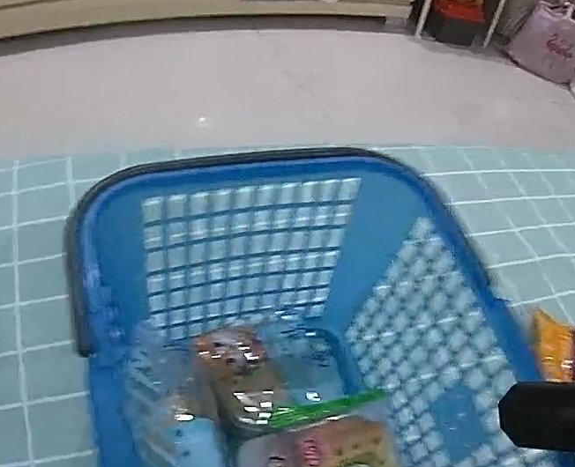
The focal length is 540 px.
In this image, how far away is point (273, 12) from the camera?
152.9cm

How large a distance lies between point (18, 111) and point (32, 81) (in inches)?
4.94

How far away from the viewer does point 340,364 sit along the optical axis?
329 mm

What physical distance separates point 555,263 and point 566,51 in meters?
1.556

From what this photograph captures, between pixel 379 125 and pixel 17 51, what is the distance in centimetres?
96.2

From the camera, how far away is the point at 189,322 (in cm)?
30.2

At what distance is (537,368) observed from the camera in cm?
20.4

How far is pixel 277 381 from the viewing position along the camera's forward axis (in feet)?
0.901

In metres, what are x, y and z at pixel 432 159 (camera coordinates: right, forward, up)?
(0.135, 0.491, 0.072)

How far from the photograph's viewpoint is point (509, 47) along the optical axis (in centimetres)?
172.8

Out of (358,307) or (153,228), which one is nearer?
(153,228)

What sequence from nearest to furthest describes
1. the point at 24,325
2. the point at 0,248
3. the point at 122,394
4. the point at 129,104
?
the point at 122,394 < the point at 24,325 < the point at 0,248 < the point at 129,104

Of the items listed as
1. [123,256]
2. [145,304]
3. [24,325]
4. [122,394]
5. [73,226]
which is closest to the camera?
[122,394]

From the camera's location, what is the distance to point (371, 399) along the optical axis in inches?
10.74

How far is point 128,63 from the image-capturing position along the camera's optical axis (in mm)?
1288

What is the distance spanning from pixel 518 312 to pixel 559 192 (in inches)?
7.49

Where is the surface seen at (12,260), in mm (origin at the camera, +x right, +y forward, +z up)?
(-188, 338, -14)

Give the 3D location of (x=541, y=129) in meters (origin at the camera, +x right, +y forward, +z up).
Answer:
(0.756, 1.470, 0.334)

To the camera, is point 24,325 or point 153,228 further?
point 24,325

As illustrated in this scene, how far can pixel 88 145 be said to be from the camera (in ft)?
3.497

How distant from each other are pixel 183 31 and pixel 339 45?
1.441 feet

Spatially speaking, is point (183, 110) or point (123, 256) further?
point (183, 110)

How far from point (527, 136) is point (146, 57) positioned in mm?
1044
